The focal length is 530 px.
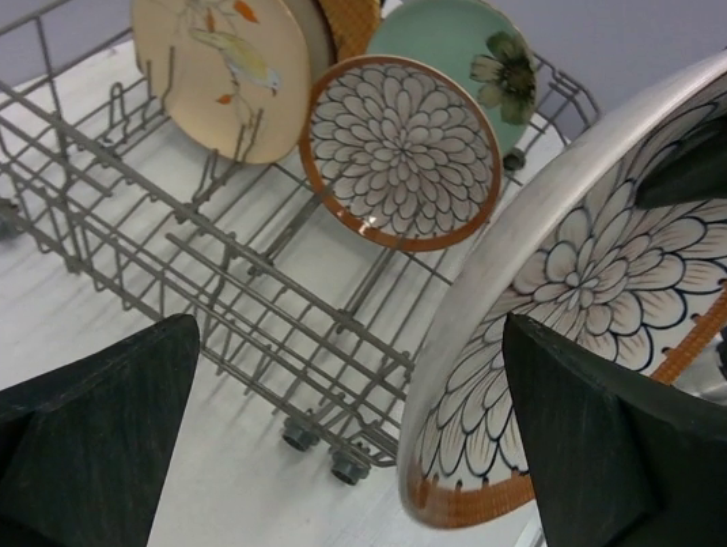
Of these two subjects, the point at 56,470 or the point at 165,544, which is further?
the point at 165,544

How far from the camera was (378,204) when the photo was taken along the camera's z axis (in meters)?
0.555

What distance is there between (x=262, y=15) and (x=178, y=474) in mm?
388

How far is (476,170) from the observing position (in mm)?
467

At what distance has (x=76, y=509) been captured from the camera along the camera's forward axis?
3.53 inches

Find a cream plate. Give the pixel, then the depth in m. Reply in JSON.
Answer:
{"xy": [224, 51], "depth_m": 0.485}

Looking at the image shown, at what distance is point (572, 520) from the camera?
100 mm

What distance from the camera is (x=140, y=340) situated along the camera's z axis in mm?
121

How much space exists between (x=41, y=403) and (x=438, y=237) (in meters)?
0.474

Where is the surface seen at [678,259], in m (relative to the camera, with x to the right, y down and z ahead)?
(0.143, -0.006, 0.237)

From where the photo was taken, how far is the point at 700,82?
12.1 centimetres

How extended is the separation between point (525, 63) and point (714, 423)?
534 mm

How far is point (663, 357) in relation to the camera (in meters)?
0.251

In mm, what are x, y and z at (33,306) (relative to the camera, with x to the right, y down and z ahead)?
(-292, 29, 468)

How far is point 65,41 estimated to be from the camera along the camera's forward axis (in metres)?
0.577

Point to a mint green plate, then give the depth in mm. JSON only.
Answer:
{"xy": [468, 65], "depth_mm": 569}

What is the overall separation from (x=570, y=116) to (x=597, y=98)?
45mm

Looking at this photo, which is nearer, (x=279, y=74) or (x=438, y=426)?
(x=438, y=426)

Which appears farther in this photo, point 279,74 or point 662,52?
point 662,52
